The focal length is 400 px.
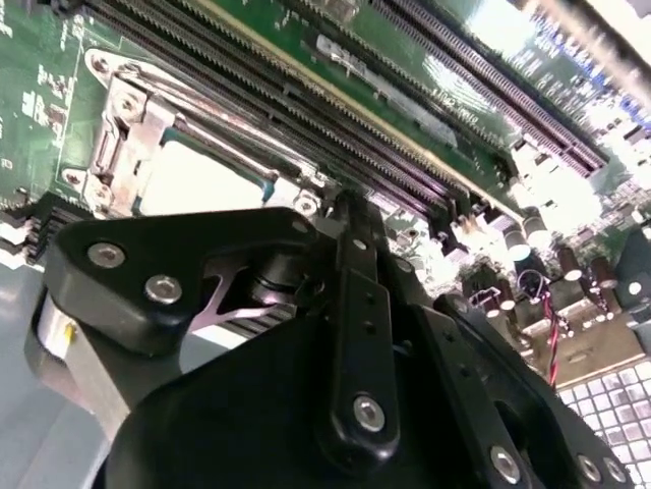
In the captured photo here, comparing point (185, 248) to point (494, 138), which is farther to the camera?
point (494, 138)

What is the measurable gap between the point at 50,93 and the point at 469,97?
14.2 cm

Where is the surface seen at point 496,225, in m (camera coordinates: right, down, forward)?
(0.059, -0.005, 0.136)

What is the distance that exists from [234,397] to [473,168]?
0.291 feet

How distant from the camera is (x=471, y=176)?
0.111 m

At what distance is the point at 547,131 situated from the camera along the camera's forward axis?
4.70 inches

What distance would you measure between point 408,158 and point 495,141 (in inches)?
1.15

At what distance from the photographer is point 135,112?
0.134m

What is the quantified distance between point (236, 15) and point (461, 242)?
0.102 metres

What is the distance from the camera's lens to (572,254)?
0.162 m

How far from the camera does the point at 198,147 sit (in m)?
0.142

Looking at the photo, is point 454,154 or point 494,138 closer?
point 454,154

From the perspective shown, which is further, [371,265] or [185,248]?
[371,265]

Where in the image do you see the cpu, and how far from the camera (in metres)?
[204,183], 0.150 metres

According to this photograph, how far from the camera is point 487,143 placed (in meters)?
0.132

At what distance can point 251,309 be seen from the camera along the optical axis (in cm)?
11.2

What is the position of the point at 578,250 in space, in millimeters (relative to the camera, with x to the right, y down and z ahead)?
(104, 4, 164)

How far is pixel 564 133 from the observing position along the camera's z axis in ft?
0.390
